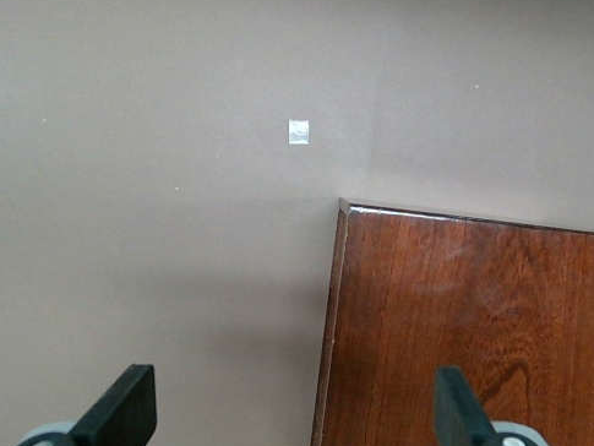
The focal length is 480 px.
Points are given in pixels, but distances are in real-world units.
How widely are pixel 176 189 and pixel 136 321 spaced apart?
173 mm

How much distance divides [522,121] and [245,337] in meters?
0.441

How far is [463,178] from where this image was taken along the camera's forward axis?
1.908ft

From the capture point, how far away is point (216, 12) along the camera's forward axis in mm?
576

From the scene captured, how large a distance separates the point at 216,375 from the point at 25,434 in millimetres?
251

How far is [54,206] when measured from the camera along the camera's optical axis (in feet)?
1.977

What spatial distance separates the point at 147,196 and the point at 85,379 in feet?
0.799

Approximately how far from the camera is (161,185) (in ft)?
1.955

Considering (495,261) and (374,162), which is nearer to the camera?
(495,261)

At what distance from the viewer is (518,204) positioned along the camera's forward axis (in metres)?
0.582

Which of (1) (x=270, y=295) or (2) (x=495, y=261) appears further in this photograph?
(1) (x=270, y=295)

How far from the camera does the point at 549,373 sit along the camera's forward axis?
0.385 metres

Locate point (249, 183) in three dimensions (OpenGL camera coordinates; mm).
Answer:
(-58, 50, -592)

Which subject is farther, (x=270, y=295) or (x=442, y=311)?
(x=270, y=295)

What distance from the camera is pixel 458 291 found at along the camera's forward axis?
382 millimetres

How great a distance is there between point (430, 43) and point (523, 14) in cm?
12.3

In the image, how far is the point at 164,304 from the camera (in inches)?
23.89

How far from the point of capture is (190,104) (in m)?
0.586

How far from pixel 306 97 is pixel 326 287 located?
23.7 cm

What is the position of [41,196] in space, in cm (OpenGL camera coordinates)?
(-31.6, 3.3, -60.2)

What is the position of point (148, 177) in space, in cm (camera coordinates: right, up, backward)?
(-18.2, 5.7, -59.6)
